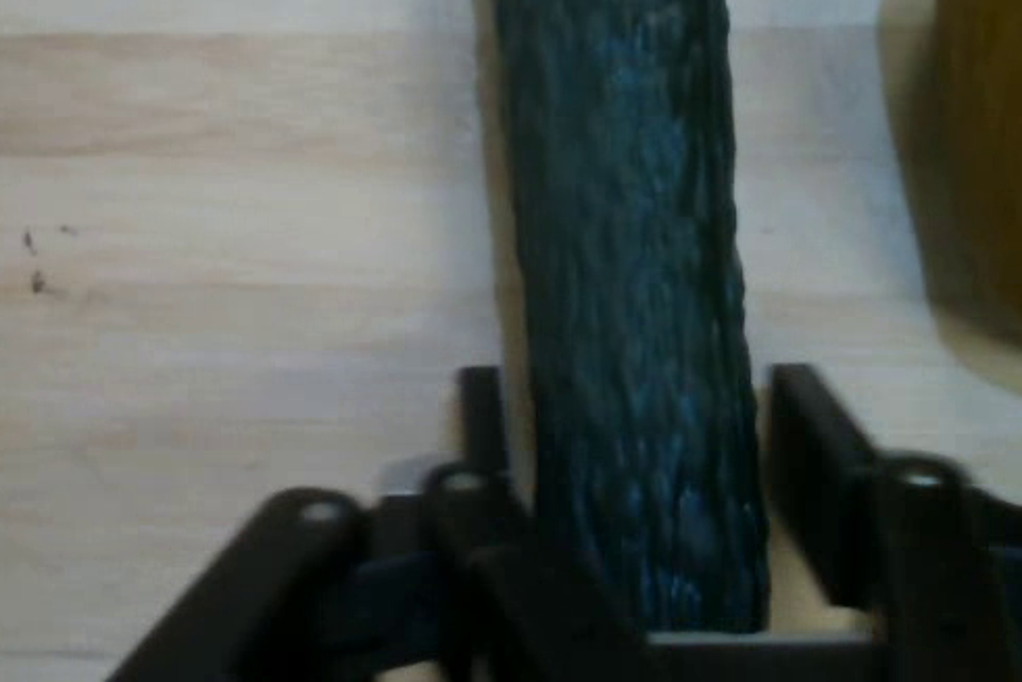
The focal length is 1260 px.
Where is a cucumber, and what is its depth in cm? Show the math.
Pixel: (610, 9)
Edges: (515, 182), (733, 162)
Size in pixels = sqrt((733 - 515)^2 + (182 - 162)^2) = 219 px
Actual size ≈ 3.2 cm
Depth = focal length * actual size / size in pixels = 1260 * 3.2 / 219 = 18.4 cm
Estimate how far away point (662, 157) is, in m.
0.184
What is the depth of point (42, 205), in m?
0.227
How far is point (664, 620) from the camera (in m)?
0.174
